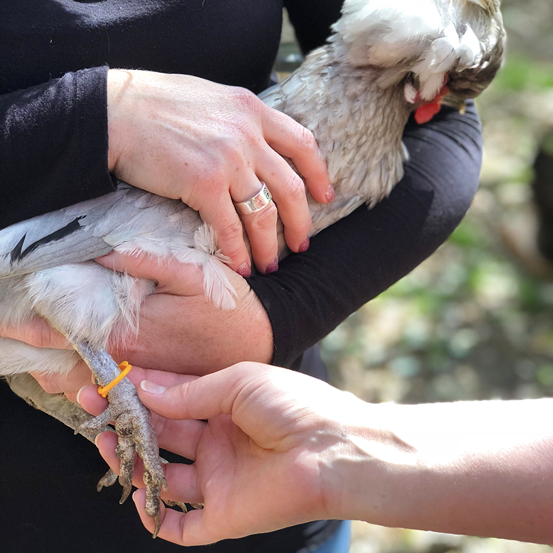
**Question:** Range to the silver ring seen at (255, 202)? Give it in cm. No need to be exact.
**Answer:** 48 centimeters from the camera.

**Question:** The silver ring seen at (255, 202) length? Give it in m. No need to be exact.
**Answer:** I make the silver ring seen at (255, 202) about 0.02 meters.

